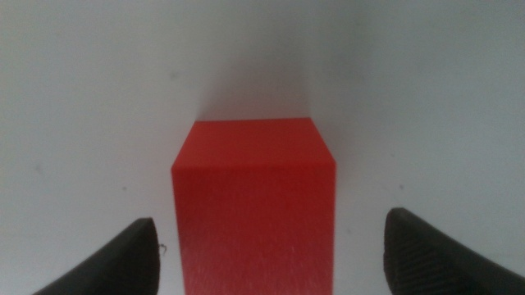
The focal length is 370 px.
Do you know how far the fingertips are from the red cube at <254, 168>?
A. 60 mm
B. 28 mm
B
